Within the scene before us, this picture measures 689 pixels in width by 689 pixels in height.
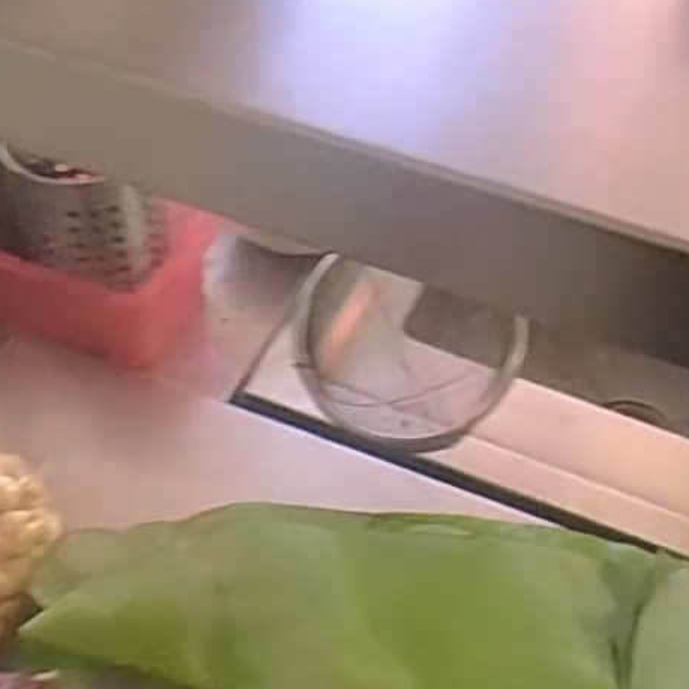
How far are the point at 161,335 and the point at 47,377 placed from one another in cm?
14.9

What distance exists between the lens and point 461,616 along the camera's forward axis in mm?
705

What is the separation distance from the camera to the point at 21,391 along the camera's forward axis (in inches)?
37.57

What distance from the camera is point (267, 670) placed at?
2.122 ft

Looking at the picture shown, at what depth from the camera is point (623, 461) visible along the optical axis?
863 mm

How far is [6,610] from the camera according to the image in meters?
0.661

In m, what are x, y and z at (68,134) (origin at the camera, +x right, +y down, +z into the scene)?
(-0.085, -0.062, 0.324)

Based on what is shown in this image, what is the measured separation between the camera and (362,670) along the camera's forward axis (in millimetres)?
669

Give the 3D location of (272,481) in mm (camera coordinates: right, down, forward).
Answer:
(-61, 119, 848)

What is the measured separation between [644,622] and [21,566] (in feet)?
1.448

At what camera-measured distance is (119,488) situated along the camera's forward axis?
871mm

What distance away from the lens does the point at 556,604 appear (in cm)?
71.2

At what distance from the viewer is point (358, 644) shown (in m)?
0.683

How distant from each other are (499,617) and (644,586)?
0.363 feet

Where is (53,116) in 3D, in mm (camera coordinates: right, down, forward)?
(-89, -67, 322)

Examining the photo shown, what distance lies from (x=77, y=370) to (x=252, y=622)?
422mm
